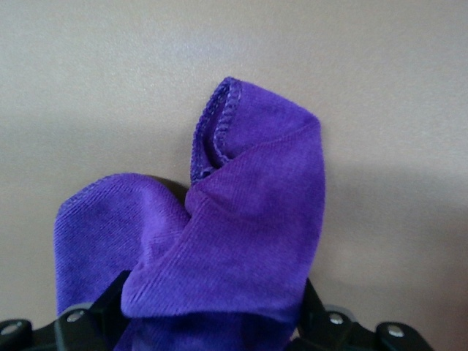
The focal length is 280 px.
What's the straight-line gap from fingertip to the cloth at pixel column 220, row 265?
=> about 65 mm
